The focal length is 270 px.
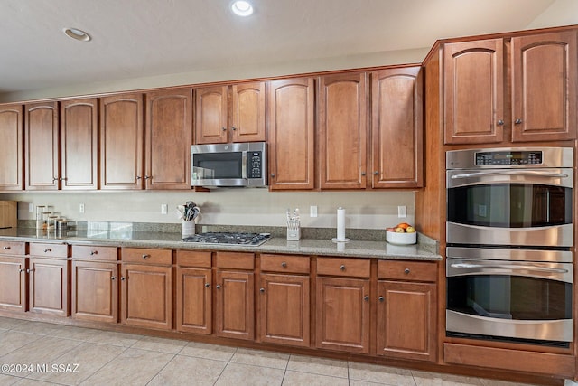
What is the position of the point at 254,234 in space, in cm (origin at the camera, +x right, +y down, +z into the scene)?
(-36, 43, 277)

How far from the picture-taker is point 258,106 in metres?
2.46

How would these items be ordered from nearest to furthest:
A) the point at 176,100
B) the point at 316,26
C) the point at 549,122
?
the point at 549,122
the point at 316,26
the point at 176,100

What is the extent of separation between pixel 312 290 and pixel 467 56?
80.1 inches

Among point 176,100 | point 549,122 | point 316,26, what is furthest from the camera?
point 176,100

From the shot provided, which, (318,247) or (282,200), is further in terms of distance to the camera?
(282,200)

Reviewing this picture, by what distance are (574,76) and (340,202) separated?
183 centimetres

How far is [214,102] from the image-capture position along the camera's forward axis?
257 centimetres

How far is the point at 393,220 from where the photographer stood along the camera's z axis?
2.56 m

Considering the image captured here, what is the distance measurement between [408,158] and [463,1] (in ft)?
3.72

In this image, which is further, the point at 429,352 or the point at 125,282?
the point at 125,282

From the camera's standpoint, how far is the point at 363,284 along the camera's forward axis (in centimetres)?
203

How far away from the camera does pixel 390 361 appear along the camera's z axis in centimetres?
205

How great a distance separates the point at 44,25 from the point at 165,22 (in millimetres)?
984

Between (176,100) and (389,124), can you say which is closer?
(389,124)

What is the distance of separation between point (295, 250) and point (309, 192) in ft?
2.25

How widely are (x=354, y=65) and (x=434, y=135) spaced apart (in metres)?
1.14

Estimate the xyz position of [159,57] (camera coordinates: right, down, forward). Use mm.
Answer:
(-1286, -1344, 2652)

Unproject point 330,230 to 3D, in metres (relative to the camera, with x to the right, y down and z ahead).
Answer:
(0.42, 0.37, 2.65)

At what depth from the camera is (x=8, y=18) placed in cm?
205

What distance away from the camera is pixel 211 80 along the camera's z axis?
2953 millimetres

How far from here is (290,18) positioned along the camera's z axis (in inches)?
81.1

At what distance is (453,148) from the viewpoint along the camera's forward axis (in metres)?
1.90
